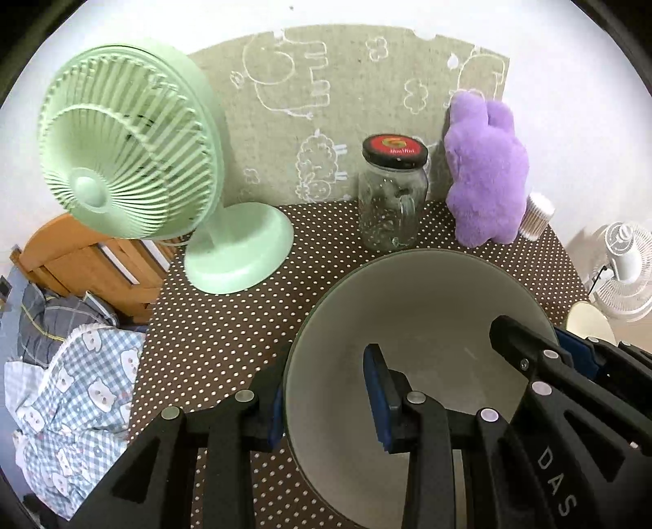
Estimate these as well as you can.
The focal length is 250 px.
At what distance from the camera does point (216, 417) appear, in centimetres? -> 6.3 centimetres
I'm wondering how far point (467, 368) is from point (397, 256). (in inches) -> 3.1 inches
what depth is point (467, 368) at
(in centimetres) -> 12.2 centimetres
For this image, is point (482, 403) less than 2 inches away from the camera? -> no
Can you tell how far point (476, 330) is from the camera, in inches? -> 4.6 inches
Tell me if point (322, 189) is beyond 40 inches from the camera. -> no
